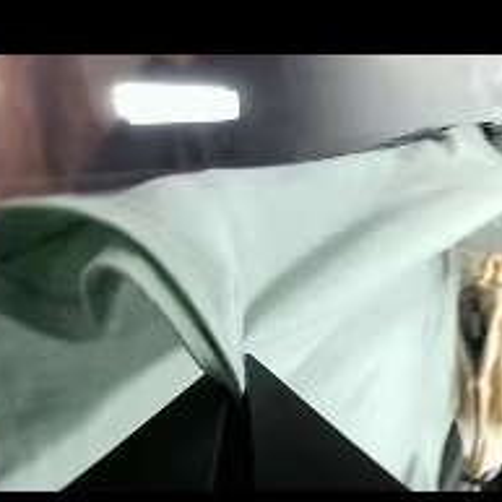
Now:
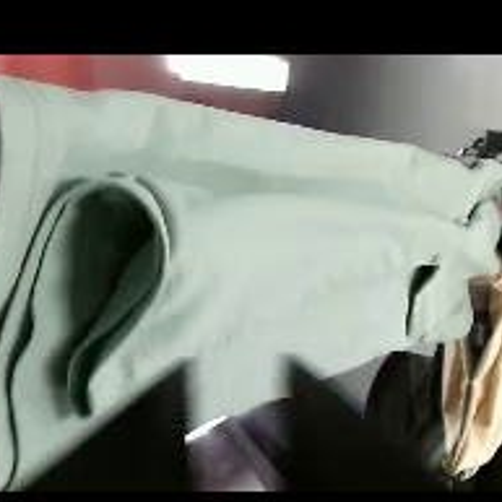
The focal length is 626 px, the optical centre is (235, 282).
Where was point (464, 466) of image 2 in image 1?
[486, 468]
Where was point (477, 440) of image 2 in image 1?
[495, 440]
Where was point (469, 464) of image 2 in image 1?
[491, 464]
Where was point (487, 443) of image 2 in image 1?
out of view
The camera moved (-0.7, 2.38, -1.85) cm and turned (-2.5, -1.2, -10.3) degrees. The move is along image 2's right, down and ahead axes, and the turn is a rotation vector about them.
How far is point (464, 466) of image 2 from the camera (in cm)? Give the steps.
Same point in image 1: (486, 468)
Lens distortion: small
Corrected for the turn = (486, 468) rotated by (2.5, 1.2, 10.3) degrees = (463, 483)
Disparity in y = 483 − 466 = 17 px
Pixels from centre = 483 − 282 = 201 px
Depth = (focal length × move down − pixels from centre × move ahead) / disparity = (626 × 2.38 − 201 × (-1.85)) / 17 = (1489.88 − (-371.85)) / 17 = 1861.73 / 17 = 109.5 cm
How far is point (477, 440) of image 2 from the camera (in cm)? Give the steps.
Same point in image 1: (495, 440)
Lens distortion: small
Corrected for the turn = (495, 440) rotated by (2.5, 1.2, 10.3) degrees = (477, 457)
Disparity in y = 457 − 440 = 17 px
Pixels from centre = 457 − 282 = 175 px
Depth = (focal length × move down − pixels from centre × move ahead) / disparity = (626 × 2.38 − 175 × (-1.85)) / 17 = (1489.88 − (-323.75)) / 17 = 1813.63 / 17 = 106.7 cm
